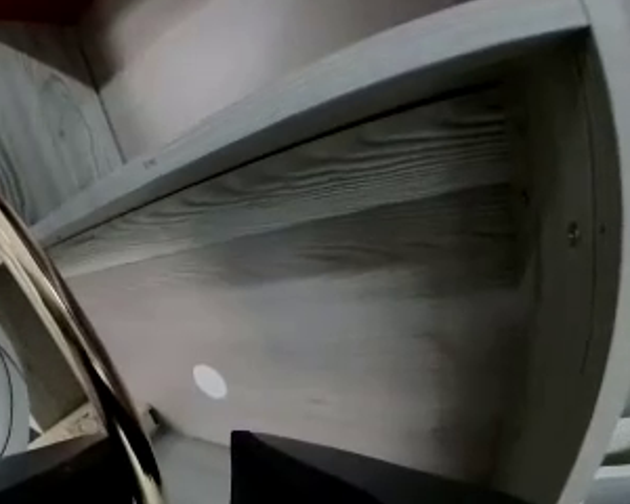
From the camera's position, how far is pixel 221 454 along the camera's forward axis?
0.352m

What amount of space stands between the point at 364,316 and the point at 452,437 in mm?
136

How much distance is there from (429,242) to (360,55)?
0.157m

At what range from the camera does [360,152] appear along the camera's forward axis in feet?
0.655

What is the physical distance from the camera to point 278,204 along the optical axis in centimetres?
22.9

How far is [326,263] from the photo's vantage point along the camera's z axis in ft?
0.791

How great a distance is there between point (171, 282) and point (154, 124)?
156mm

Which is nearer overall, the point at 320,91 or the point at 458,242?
the point at 320,91

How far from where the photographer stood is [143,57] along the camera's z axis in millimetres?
218

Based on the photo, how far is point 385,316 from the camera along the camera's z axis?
0.241 m

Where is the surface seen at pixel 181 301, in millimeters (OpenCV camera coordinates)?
(-133, 51, 301)

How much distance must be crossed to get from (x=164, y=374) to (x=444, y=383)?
31.6 cm

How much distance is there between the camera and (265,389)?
304mm

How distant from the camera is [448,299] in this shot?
0.729ft

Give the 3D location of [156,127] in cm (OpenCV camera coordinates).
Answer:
(-12.8, -11.0, 23.8)

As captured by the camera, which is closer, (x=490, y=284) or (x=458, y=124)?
(x=458, y=124)

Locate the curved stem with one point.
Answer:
(80, 366)

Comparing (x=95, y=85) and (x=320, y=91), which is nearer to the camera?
(x=320, y=91)
